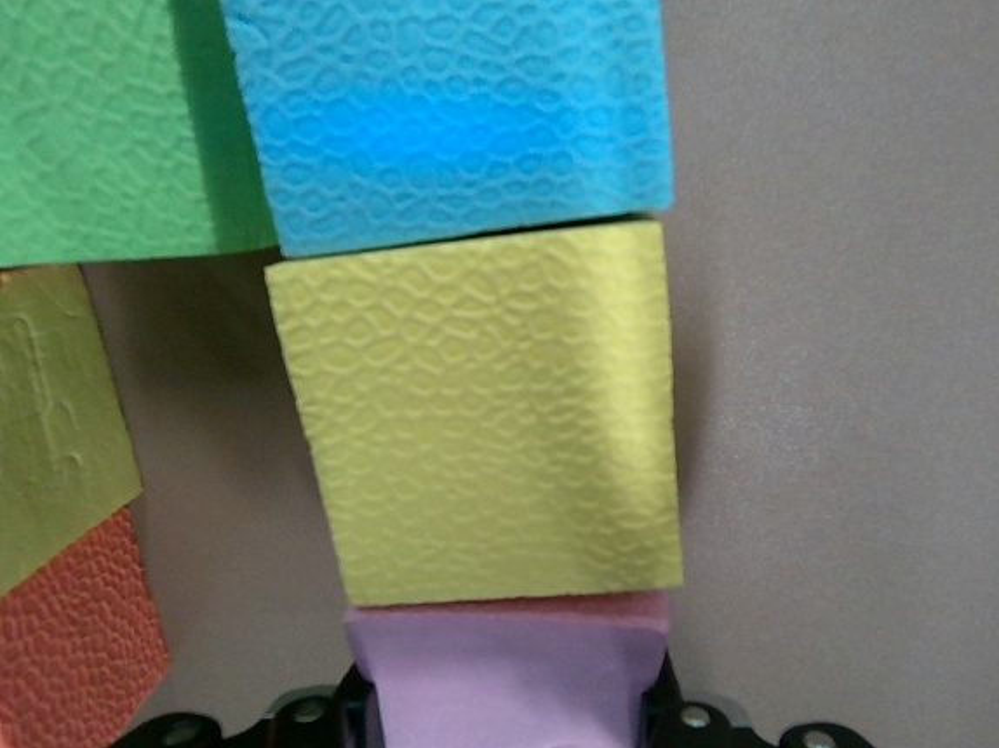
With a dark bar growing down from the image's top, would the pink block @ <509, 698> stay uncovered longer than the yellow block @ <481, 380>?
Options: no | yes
yes

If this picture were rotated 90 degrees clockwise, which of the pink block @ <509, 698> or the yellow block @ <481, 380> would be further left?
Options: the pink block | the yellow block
the pink block

